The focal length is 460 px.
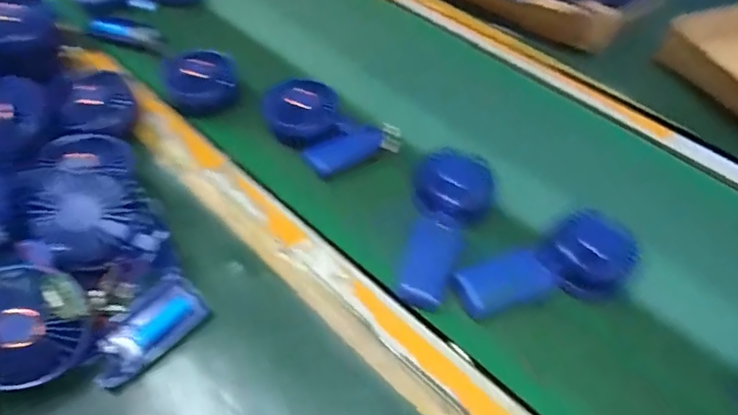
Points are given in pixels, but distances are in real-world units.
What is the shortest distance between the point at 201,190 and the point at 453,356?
11.74 inches

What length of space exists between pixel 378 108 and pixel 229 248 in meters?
0.404

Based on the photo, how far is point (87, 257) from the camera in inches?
14.85

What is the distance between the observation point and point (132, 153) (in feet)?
1.566

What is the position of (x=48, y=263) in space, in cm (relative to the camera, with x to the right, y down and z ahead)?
(-25.1, 4.3, 36.0)

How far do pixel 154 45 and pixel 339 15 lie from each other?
35.9 cm

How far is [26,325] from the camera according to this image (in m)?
0.348

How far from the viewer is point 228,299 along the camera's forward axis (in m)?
0.408

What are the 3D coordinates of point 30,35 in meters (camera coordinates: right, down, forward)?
(-0.339, -0.172, 0.461)

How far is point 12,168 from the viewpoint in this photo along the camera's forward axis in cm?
40.6

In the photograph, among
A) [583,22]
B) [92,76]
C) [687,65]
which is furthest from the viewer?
[583,22]

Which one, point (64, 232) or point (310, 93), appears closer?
point (64, 232)

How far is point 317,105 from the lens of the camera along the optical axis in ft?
1.751

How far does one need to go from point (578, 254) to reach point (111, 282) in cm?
42.3

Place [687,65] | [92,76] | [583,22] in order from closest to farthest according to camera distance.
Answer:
[92,76] → [687,65] → [583,22]

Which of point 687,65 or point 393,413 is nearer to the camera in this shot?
point 393,413

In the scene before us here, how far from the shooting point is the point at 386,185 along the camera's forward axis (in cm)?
59.0

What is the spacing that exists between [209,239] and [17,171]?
0.172 meters

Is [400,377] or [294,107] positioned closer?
[400,377]

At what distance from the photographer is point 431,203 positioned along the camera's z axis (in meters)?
0.482

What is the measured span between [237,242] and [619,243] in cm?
36.0

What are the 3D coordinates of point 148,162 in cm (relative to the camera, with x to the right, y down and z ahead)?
(-23.0, -4.6, 47.8)

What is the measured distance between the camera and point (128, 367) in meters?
0.360
